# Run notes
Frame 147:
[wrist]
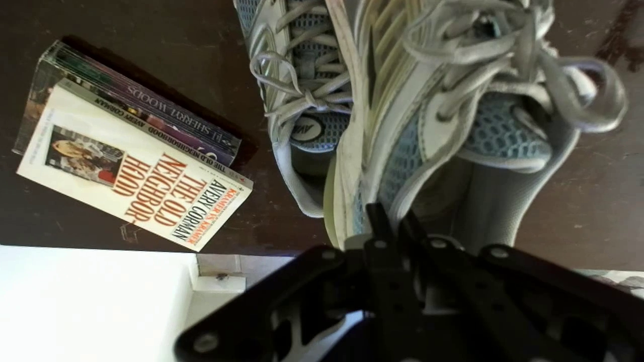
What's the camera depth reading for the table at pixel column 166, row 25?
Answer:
around 30.8 centimetres
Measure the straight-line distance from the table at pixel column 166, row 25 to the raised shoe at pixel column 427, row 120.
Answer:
around 26.0 centimetres
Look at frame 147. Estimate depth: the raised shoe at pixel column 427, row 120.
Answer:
around 14.5 centimetres
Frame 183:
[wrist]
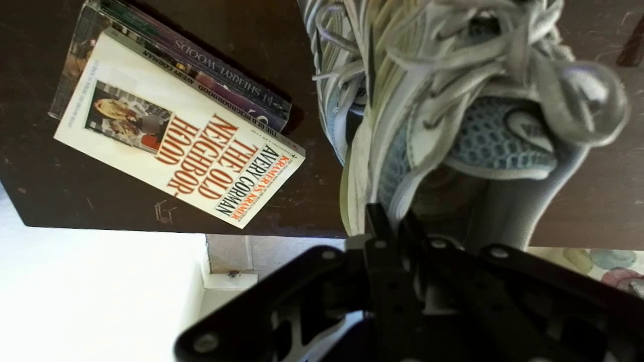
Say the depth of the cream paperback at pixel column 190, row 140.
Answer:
around 31.6 centimetres
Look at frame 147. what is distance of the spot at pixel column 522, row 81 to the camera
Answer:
around 13.8 centimetres
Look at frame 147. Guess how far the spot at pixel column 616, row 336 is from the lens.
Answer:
around 9.2 centimetres
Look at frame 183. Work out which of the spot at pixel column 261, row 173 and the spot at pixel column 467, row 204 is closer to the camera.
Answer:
the spot at pixel column 467, row 204
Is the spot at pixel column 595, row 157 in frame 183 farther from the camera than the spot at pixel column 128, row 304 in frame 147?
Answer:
no
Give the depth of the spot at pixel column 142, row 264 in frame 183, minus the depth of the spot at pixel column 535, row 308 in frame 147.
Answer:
91.2 centimetres
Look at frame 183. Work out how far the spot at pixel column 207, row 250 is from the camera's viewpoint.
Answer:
around 162.9 centimetres
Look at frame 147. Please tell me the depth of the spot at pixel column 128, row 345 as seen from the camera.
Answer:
around 108.6 centimetres
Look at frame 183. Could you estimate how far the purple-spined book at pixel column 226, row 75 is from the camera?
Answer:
around 31.3 centimetres
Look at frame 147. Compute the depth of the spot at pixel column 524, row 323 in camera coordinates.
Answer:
around 8.2 centimetres
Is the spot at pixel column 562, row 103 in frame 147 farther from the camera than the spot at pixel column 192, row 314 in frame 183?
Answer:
no
